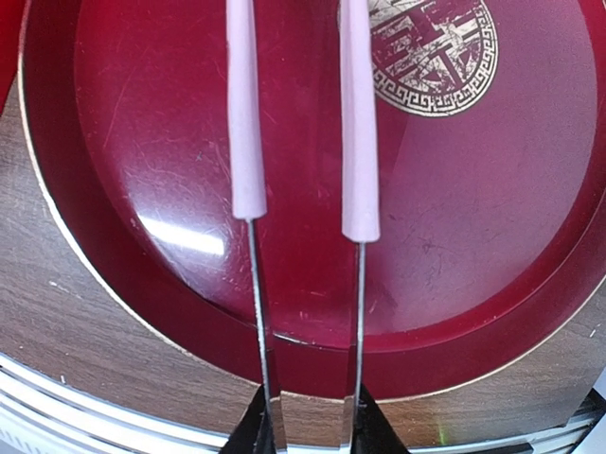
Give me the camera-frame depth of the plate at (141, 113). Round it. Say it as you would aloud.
ten centimetres
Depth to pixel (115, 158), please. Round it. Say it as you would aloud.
eleven centimetres
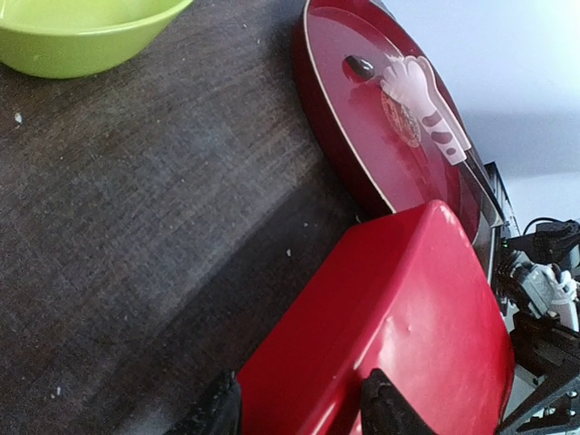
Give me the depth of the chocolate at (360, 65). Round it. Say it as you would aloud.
twenty-five centimetres
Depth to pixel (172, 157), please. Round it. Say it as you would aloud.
thirteen centimetres
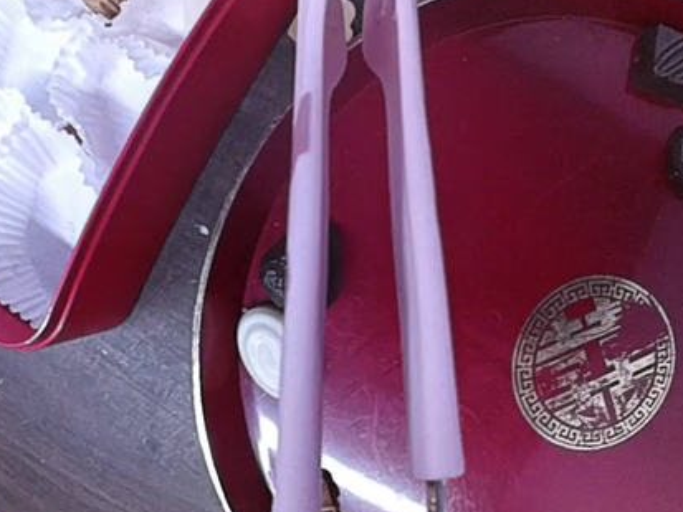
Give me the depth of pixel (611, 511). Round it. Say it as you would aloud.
twenty centimetres
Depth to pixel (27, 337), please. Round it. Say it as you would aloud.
eighteen centimetres
